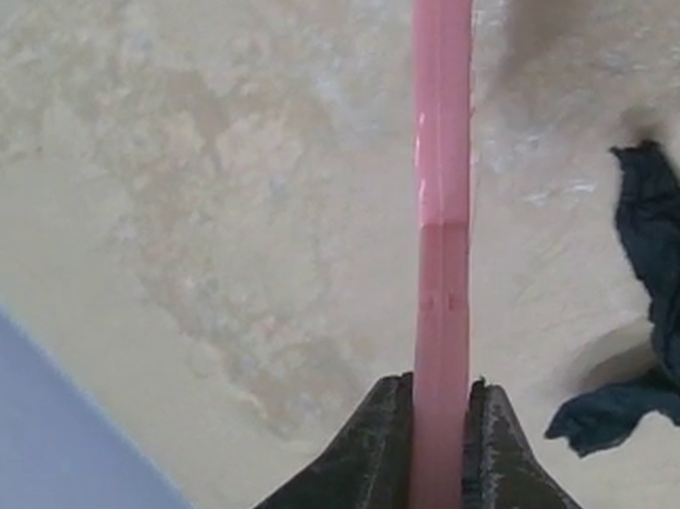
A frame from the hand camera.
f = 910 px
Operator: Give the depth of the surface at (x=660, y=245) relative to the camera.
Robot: Roughly 0.280m.
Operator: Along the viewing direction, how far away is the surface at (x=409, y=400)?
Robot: Roughly 0.128m.
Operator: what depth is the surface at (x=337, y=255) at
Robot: Roughly 0.370m.
